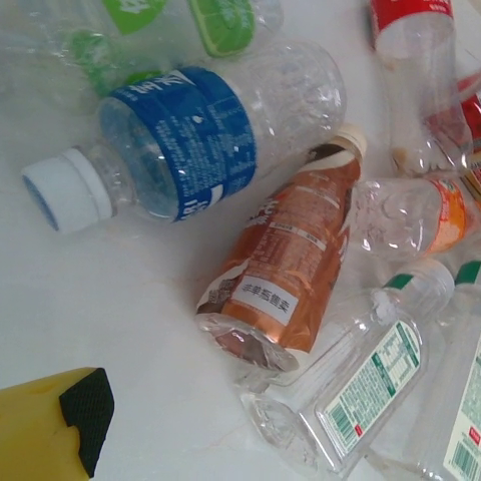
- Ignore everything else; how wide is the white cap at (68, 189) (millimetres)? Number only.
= 25
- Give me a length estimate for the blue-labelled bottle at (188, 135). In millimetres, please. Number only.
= 159
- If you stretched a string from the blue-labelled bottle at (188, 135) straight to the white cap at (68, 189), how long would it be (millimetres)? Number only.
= 50
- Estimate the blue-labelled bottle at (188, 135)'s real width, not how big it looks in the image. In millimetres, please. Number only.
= 59
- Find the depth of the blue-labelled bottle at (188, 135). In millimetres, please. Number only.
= 160
